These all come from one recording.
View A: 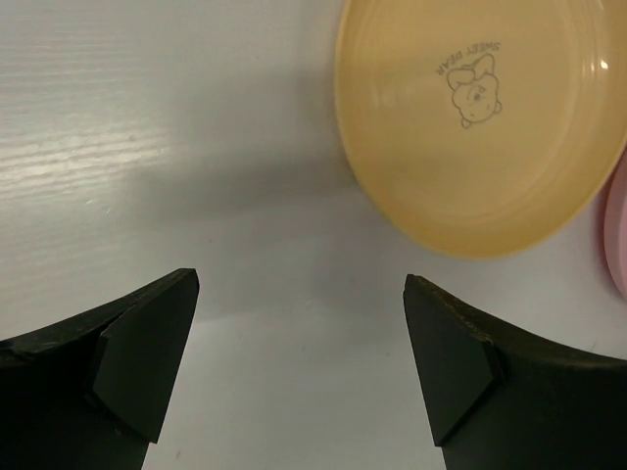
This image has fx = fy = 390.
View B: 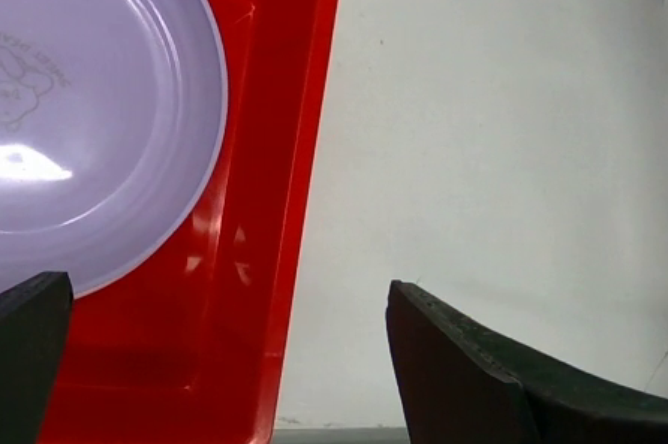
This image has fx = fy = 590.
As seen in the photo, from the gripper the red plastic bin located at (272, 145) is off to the right.
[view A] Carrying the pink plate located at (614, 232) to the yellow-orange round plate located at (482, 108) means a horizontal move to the left in the frame.
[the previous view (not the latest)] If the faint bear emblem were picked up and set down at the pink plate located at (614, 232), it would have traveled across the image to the right.
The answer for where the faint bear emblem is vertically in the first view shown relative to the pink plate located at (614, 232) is up.
